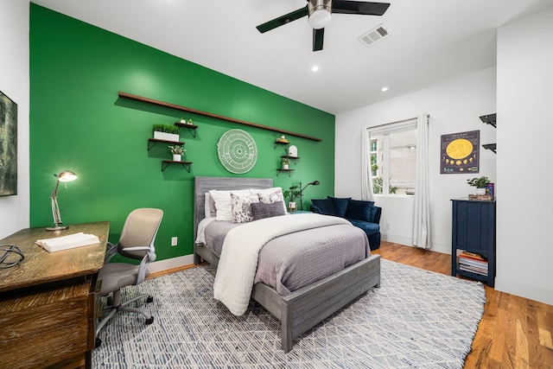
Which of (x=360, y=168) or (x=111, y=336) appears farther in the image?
(x=360, y=168)

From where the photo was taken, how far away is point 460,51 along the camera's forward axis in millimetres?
2773

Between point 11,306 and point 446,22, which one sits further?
point 446,22

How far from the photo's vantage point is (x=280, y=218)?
8.11 ft

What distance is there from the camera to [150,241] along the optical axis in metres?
1.87

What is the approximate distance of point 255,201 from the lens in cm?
298

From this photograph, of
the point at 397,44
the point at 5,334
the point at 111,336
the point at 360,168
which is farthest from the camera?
the point at 360,168

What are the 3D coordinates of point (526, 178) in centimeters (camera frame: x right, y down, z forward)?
(262, -6, 220)

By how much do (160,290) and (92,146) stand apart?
5.90 ft

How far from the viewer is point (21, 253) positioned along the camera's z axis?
1.18 meters

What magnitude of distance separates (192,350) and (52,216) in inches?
80.5

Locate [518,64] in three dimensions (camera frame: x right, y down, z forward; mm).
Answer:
(2610, -1298, 2270)

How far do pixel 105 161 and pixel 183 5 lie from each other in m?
1.89

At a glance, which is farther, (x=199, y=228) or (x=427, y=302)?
(x=199, y=228)

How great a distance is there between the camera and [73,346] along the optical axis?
1.02m

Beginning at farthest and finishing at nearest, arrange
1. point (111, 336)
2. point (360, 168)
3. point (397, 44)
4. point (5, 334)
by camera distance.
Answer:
point (360, 168) → point (397, 44) → point (111, 336) → point (5, 334)

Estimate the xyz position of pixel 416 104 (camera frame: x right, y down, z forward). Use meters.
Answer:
(2.64, -1.50, 3.95)

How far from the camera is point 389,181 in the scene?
14.6 feet

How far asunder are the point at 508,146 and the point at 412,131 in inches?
76.9

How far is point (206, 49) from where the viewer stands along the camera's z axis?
111 inches

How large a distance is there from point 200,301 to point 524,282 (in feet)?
11.1

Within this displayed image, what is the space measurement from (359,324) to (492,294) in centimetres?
171

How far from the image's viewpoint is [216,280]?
1999mm
